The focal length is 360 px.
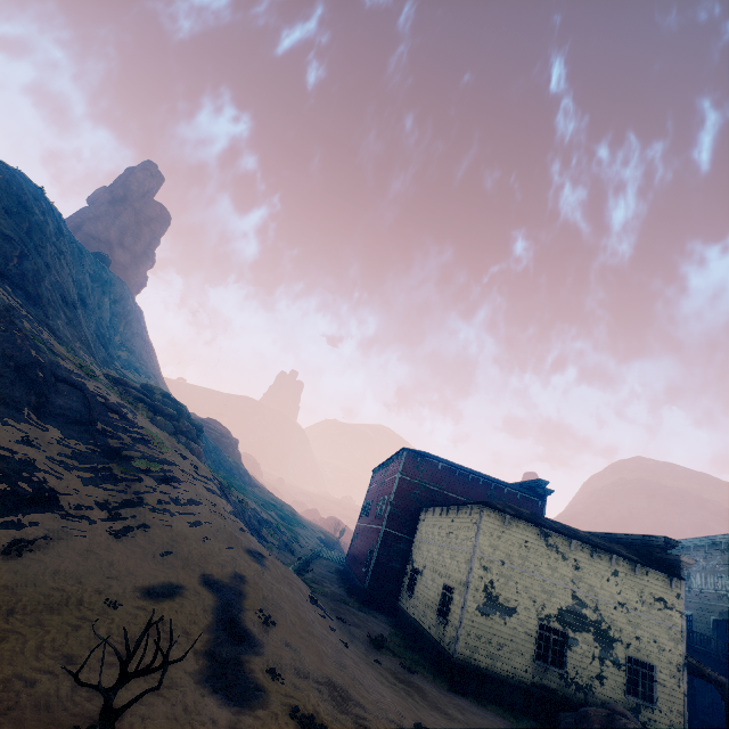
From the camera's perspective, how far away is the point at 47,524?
11.3 meters

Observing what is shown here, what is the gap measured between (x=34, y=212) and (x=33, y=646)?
40128 mm

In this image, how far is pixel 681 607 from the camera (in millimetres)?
16625

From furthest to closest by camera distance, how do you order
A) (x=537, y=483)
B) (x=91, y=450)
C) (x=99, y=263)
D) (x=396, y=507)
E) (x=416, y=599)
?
(x=99, y=263), (x=537, y=483), (x=396, y=507), (x=416, y=599), (x=91, y=450)

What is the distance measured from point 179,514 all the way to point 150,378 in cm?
5715

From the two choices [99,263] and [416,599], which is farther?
[99,263]

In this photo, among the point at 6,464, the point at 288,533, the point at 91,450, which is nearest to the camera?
the point at 6,464

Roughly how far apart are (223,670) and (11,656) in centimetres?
408

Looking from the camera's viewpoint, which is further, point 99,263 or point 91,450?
point 99,263

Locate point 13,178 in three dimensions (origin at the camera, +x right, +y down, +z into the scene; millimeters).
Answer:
(-31392, -16637, 32562)

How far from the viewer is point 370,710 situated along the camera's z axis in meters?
9.56

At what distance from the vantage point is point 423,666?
15812 mm

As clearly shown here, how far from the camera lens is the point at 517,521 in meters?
17.1

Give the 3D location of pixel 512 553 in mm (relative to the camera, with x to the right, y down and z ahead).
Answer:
(6696, 8558, 16547)

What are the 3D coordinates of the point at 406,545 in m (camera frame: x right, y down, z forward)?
(3.04, 13.19, 26.62)

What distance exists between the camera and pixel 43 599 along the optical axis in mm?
8523

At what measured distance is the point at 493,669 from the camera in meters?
14.8

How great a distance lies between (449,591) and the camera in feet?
57.1

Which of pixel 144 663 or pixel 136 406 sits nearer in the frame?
pixel 144 663

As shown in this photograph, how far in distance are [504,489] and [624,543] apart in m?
9.26

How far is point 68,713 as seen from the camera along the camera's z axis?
584cm

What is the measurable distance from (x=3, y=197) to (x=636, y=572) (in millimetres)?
49834

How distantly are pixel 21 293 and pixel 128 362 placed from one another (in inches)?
1366
